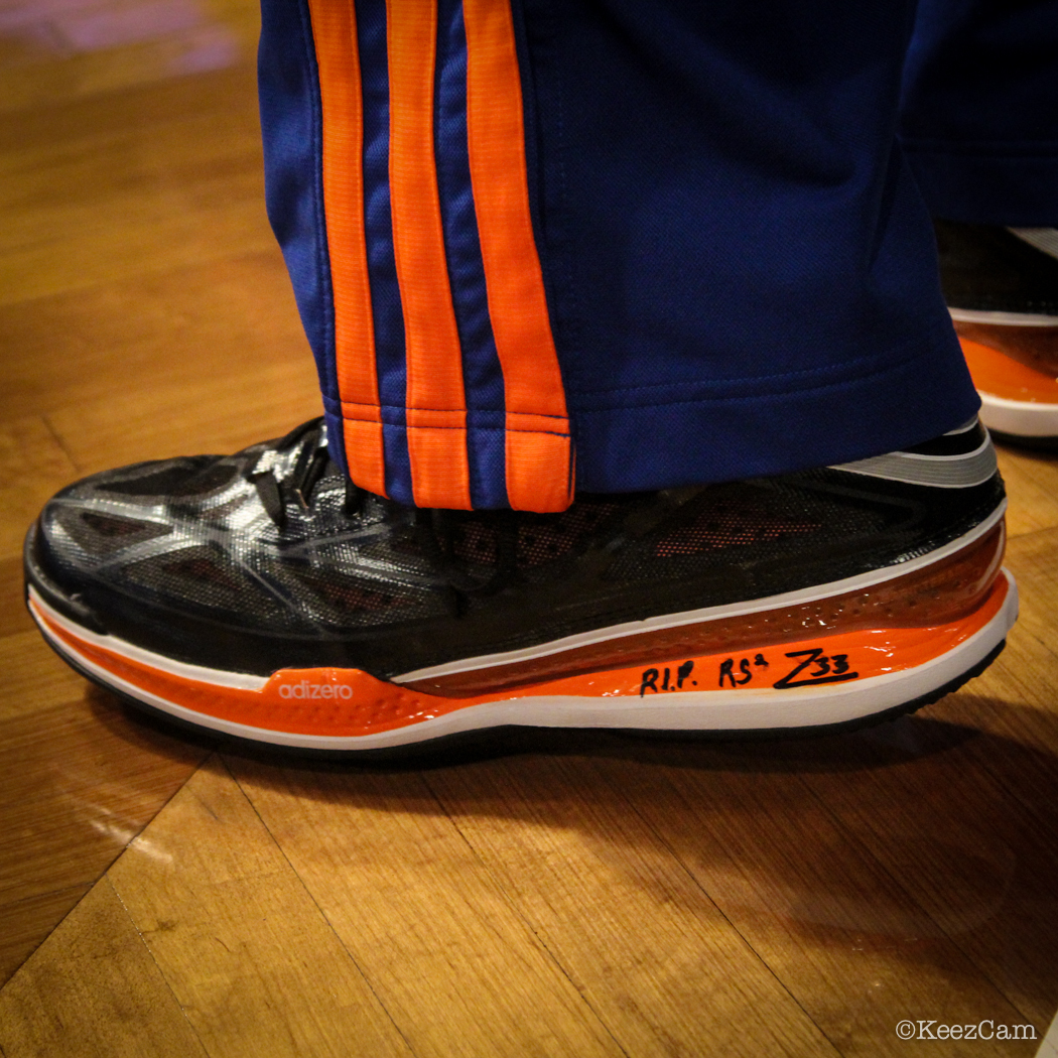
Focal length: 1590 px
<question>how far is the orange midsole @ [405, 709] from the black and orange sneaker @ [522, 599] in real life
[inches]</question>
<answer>2.4</answer>
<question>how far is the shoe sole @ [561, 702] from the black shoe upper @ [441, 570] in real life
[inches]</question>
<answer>2.4</answer>
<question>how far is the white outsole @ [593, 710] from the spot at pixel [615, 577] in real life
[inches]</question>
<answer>2.0</answer>
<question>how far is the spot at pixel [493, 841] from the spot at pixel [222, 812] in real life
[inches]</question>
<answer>3.7</answer>
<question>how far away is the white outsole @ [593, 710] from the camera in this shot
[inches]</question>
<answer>20.9</answer>
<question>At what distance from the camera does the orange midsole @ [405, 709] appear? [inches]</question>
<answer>21.5</answer>
